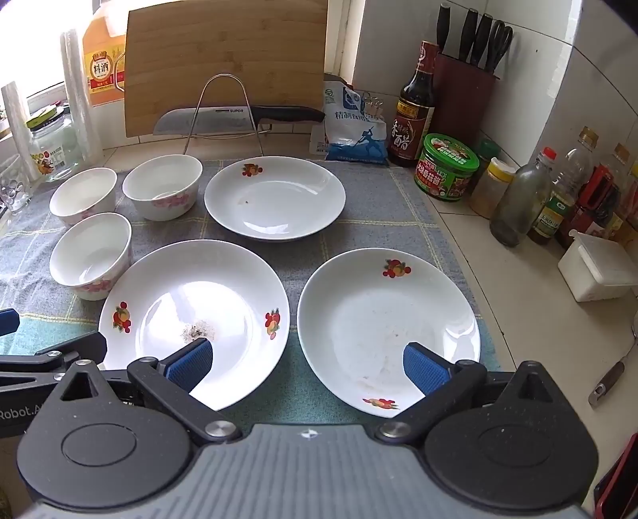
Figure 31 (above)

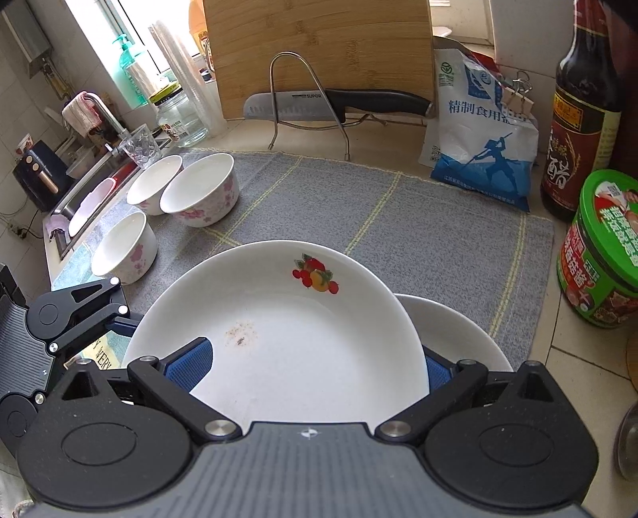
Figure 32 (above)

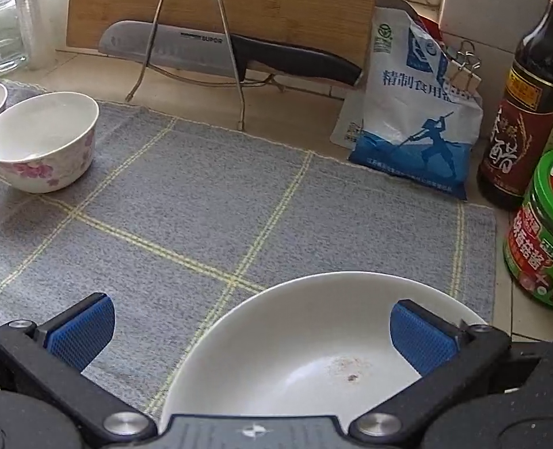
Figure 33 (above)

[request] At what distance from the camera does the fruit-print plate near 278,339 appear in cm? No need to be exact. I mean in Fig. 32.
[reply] About 16 cm
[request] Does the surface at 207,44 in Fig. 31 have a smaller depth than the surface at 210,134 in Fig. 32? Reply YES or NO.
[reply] YES
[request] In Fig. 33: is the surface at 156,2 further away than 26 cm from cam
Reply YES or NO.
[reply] YES
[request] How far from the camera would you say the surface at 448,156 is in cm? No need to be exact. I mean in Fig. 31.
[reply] About 41 cm
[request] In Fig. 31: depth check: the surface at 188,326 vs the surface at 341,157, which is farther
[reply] The surface at 341,157
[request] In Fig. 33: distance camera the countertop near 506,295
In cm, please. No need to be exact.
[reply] About 29 cm
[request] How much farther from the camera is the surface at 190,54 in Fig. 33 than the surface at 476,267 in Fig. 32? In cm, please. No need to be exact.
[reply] 19 cm
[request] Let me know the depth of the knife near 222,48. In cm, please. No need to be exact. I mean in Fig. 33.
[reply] About 39 cm
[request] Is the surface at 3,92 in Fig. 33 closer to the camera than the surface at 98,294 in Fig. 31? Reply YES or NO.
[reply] NO
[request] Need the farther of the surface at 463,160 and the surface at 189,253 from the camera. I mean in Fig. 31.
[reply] The surface at 463,160
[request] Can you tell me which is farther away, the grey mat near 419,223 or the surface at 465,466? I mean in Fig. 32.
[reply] The grey mat near 419,223
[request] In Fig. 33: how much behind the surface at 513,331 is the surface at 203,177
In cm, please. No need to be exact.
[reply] About 10 cm
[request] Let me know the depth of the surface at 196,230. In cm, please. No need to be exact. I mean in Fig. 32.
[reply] About 37 cm
